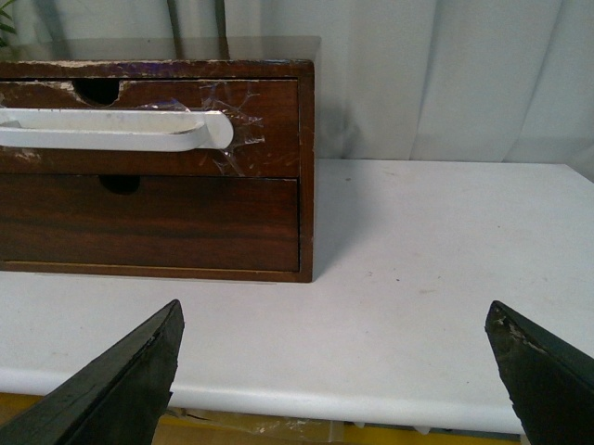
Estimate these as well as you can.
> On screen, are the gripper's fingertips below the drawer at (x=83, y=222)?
Yes.
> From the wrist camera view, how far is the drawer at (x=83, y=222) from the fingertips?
34 cm.
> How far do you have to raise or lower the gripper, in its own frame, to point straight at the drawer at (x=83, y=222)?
Down: 11 cm.
